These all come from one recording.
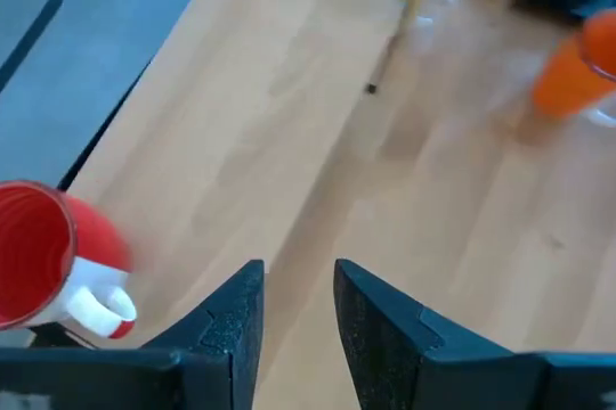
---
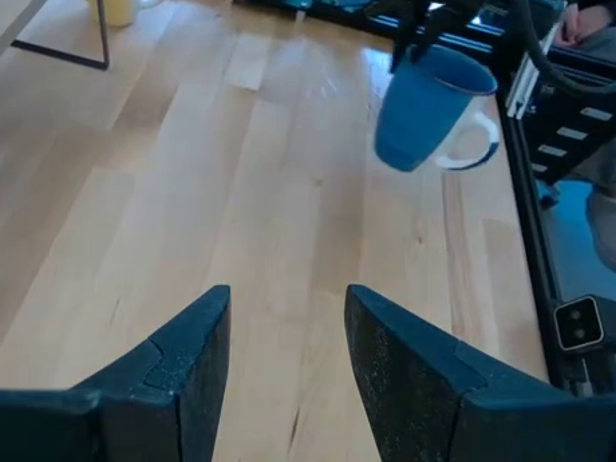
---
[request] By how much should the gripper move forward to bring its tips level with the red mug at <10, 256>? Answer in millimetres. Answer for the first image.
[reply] ~129 mm
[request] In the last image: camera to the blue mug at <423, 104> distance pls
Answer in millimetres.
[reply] ~416 mm
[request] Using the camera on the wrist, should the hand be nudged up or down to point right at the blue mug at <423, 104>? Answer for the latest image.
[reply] up
